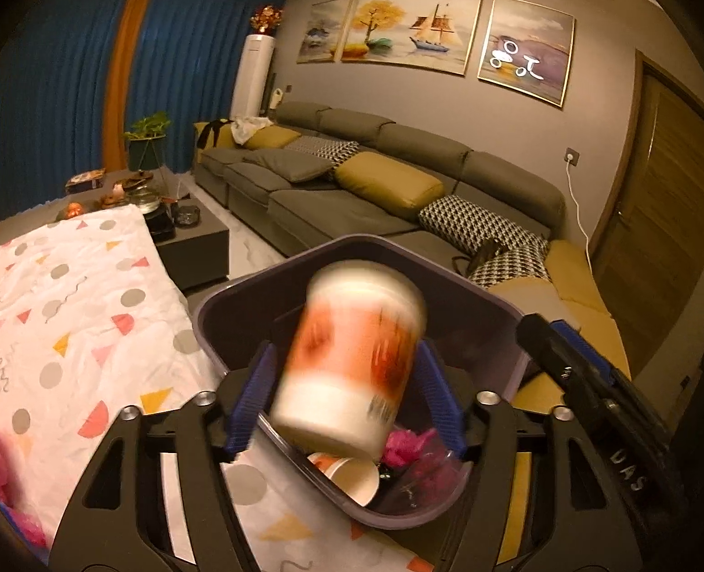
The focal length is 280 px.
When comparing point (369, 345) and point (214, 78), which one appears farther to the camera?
point (214, 78)

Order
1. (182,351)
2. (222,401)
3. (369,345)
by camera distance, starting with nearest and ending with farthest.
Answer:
1. (222,401)
2. (369,345)
3. (182,351)

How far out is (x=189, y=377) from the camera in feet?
0.630

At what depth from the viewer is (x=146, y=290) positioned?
0.823 feet

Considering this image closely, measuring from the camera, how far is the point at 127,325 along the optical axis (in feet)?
0.674

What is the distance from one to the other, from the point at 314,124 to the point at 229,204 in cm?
100.2

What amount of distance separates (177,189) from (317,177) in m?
0.875

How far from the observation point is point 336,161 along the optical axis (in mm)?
1685

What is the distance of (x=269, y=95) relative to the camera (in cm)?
258.8

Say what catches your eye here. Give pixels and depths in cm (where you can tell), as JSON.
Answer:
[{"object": "low dark table", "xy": [195, 249], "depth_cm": 83.8}, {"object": "white patterned cloth", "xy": [68, 305]}, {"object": "purple bin", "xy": [213, 319], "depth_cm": 21.1}]

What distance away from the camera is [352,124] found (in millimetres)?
1834

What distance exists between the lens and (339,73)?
6.442 feet

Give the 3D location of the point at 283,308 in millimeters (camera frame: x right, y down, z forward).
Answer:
(-71, 23, 281)

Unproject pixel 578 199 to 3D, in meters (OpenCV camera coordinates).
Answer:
(1.342, -0.497, 1.166)

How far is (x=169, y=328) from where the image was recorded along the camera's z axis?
0.733 feet

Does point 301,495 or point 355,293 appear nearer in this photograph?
point 355,293

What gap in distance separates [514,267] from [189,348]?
780 millimetres

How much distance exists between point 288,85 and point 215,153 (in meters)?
1.285
